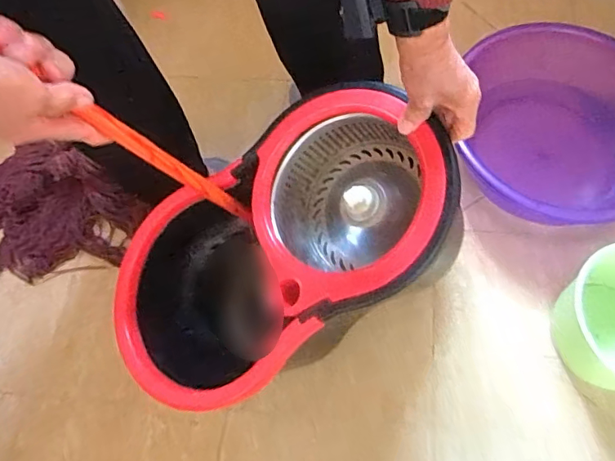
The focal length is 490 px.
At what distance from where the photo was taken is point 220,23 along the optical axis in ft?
3.223

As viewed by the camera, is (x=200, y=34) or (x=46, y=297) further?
(x=200, y=34)

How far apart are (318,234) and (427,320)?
24.8cm

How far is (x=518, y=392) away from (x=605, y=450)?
12.8 cm

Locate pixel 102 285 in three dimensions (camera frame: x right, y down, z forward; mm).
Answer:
(-319, 80, 857)

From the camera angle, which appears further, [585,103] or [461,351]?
[585,103]

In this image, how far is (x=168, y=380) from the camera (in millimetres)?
601

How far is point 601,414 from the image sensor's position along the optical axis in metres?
0.677

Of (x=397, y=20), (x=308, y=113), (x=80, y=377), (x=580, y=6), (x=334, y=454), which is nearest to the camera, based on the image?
(x=397, y=20)

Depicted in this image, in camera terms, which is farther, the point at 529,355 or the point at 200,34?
the point at 200,34

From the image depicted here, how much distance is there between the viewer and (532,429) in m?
0.680

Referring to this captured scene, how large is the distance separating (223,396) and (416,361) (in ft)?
1.021

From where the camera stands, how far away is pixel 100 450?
0.770 meters

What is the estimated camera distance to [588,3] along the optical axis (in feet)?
3.096

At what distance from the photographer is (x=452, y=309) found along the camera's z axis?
77.0 cm

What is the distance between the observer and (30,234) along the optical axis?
2.921 feet

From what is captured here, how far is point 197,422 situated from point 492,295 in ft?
1.555

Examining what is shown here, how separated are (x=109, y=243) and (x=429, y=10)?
69.8 cm

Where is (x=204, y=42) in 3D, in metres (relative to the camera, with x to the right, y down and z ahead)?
(-0.208, -0.391, 1.008)

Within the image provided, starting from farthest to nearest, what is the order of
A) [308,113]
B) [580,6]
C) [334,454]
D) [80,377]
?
[580,6]
[80,377]
[334,454]
[308,113]

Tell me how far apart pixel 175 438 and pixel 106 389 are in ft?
0.424

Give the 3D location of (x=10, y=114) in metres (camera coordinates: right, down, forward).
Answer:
(-0.204, -0.084, 0.366)

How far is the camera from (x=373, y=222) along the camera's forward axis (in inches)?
23.07
